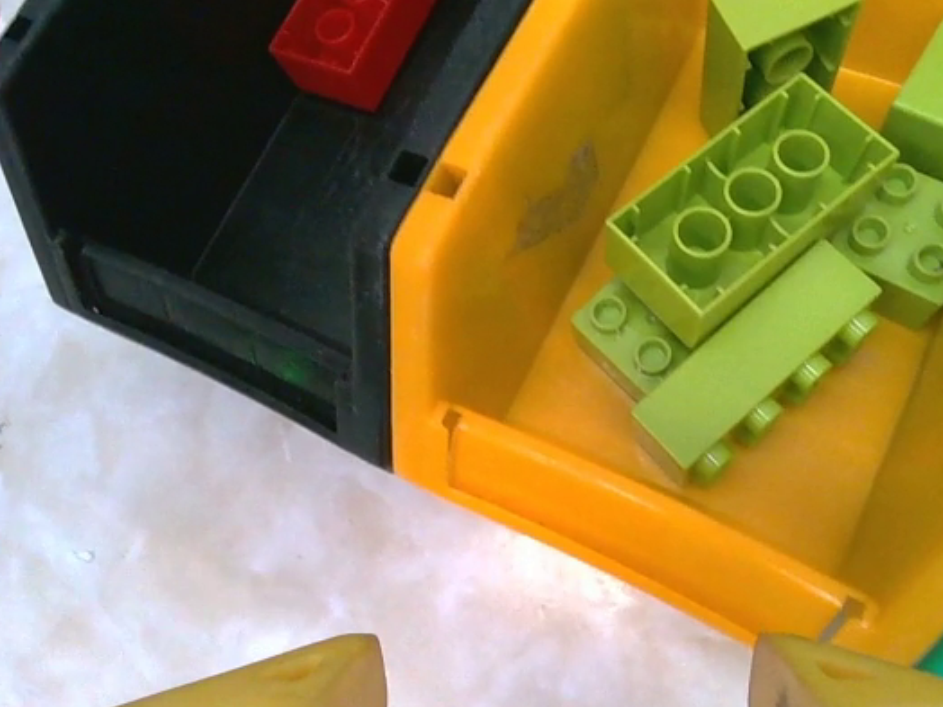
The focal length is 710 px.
**Question:** Scanning the photo from left to right, which object comes up first: the red lego seen at x=350, y=31 or the lime green lego seen at x=792, y=170?
**Answer:** the red lego

**Question:** A crop window is centered on the red lego seen at x=350, y=31. To re-center it on the lime green lego seen at x=792, y=170, which way should it slide, left or right?
**Answer:** right

